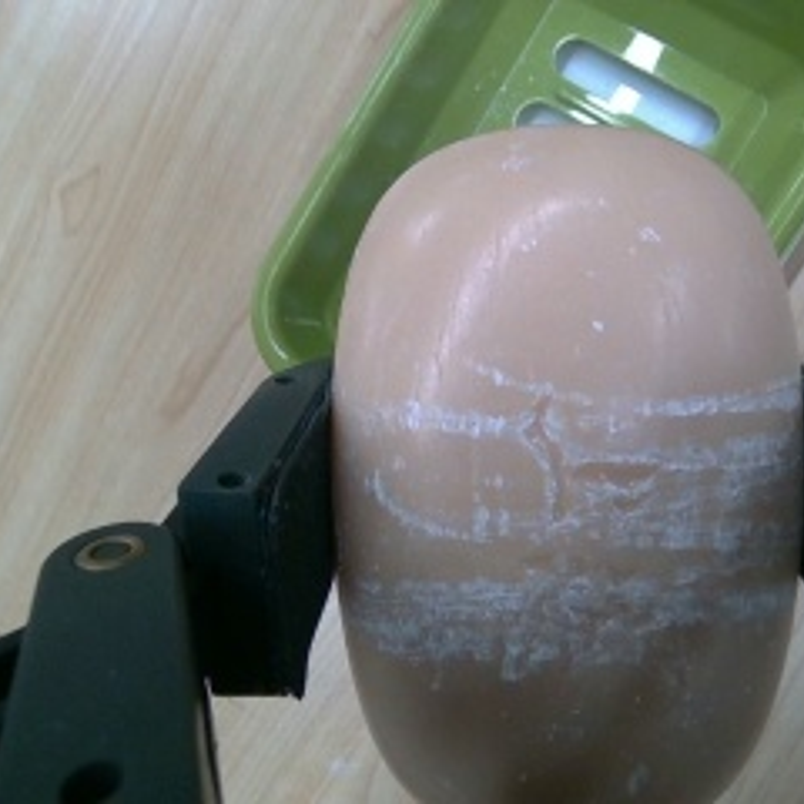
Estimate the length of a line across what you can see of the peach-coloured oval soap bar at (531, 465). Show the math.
Physical span ≈ 4.8 cm
Endpoints: (336, 465), (802, 465)
Span in pixels = 802 − 336 = 466 px
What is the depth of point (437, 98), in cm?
16.2
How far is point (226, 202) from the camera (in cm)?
19.7
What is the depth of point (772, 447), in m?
0.07
